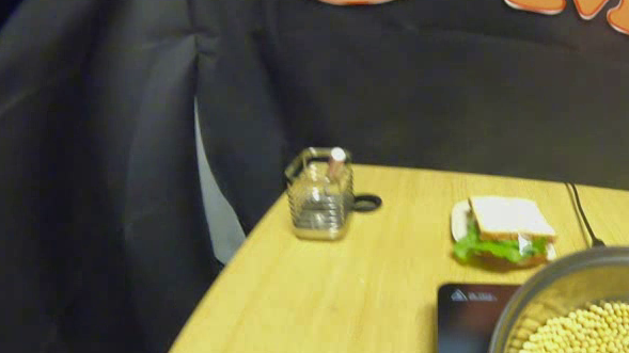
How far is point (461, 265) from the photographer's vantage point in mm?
371

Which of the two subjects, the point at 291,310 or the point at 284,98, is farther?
the point at 284,98

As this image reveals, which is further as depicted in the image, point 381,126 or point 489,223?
point 381,126

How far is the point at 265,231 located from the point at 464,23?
0.55 m

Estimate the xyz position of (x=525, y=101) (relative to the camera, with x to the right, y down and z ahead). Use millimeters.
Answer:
(398, -184, 567)

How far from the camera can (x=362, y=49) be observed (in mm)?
674

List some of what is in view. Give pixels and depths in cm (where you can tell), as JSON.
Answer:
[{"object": "sandwich", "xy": [503, 231], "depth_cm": 36.0}, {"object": "black induction cooktop", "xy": [470, 322], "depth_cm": 22.7}, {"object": "wire holder", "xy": [320, 193]}]

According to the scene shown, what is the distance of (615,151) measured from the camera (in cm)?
51.3

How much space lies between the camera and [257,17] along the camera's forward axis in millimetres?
755

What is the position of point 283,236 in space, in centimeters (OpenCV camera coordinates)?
(-4.5, 9.1, 47.0)

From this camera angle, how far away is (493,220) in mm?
389

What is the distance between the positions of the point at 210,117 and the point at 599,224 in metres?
0.93

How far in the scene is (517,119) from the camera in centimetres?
59.0

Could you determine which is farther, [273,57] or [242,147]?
[242,147]

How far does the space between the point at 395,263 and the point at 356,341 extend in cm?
13.4

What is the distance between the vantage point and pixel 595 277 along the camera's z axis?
174 mm

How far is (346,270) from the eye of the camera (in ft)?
1.28

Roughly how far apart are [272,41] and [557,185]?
2.387 ft
